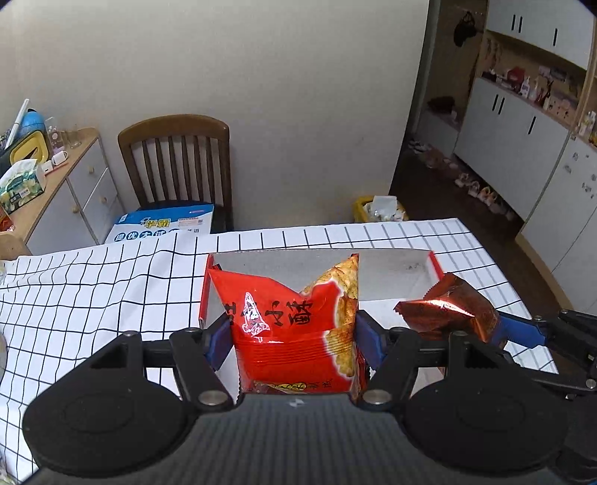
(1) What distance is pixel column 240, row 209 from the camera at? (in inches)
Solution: About 49.2 in
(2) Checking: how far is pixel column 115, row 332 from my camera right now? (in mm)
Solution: About 329 mm
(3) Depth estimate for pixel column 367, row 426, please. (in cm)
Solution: About 4.9 cm
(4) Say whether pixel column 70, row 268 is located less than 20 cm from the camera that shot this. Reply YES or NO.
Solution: NO
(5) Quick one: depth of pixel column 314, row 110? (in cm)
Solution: About 98.2 cm
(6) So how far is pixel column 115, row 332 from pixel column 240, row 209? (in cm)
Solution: About 96.9 cm
